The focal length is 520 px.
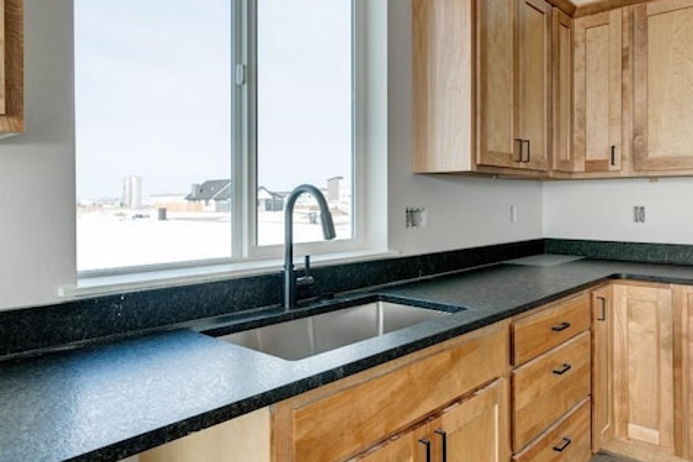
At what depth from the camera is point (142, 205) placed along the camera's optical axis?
1690 mm

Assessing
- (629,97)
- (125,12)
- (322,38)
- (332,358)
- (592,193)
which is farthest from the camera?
(592,193)

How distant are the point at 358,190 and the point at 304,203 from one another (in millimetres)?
301

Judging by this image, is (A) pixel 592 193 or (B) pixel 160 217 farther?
(A) pixel 592 193

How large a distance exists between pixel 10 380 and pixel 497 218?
7.96ft

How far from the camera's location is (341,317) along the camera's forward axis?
194 centimetres

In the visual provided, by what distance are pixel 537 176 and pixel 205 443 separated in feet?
7.23

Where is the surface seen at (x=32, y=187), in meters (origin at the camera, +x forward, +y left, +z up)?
(1.33, 0.77, 0.11)

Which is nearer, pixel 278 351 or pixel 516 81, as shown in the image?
pixel 278 351

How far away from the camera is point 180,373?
3.86 feet

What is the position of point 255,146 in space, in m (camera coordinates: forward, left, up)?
(1.91, 0.33, 0.31)

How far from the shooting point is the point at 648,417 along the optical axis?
2.42 m

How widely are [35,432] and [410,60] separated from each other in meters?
1.97

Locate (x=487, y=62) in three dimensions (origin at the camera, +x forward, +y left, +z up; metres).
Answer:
(2.18, -0.62, 0.74)

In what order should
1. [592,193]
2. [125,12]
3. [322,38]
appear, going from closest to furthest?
[125,12] → [322,38] → [592,193]

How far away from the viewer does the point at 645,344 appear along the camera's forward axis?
241 centimetres

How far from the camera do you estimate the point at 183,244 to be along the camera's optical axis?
179 centimetres

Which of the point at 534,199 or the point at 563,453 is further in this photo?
the point at 534,199

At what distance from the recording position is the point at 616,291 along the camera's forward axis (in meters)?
2.50

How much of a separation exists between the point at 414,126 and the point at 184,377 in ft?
5.21

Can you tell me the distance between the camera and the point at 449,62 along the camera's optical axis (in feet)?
7.17

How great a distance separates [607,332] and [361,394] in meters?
1.76

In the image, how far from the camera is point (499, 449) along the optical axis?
1.74 metres
